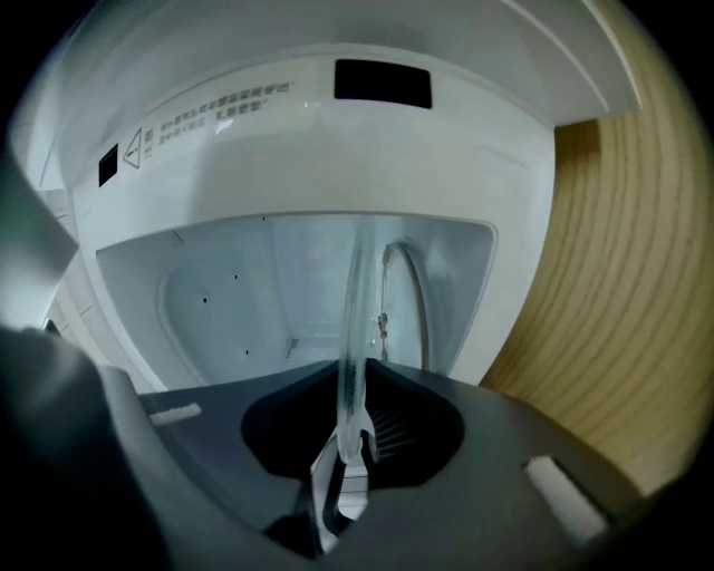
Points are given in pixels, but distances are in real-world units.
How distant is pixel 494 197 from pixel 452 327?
0.054 m

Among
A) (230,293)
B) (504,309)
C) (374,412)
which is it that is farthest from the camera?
(230,293)

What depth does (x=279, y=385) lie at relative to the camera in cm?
6.5

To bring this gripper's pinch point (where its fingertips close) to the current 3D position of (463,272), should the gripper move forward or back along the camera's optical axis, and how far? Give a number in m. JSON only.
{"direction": "back", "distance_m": 0.046}

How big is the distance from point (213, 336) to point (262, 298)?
112mm

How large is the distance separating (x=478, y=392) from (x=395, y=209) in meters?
0.085

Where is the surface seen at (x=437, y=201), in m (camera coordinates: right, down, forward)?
(0.019, -0.019, 0.035)

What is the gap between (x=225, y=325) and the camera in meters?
0.176

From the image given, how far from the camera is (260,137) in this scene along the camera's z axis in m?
0.027

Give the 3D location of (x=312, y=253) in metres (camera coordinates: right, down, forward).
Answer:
(-0.076, -0.048, 0.289)

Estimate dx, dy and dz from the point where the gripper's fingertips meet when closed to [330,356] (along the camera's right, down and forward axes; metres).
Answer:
(-0.047, 0.107, 0.232)

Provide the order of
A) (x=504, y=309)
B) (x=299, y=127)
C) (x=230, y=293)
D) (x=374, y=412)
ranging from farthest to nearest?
(x=230, y=293) > (x=374, y=412) > (x=504, y=309) > (x=299, y=127)

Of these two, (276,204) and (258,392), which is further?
(258,392)

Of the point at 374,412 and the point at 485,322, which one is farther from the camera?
the point at 374,412

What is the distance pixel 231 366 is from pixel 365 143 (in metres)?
0.261

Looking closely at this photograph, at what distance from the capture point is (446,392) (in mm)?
62

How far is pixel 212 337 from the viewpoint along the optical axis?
0.152 meters

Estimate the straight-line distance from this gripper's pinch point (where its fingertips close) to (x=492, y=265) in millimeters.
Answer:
98

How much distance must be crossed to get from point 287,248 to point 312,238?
0.165ft

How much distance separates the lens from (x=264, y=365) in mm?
249

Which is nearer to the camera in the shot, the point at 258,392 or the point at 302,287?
the point at 258,392

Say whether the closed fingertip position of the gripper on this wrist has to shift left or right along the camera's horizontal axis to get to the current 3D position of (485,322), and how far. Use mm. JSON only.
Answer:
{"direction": "right", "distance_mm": 56}

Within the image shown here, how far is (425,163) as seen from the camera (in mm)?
31

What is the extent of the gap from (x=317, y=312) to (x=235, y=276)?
0.597 feet

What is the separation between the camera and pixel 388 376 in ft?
0.264

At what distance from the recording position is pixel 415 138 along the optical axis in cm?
2.9

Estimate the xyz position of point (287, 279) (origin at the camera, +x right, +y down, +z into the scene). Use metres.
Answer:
(-0.131, -0.003, 0.307)
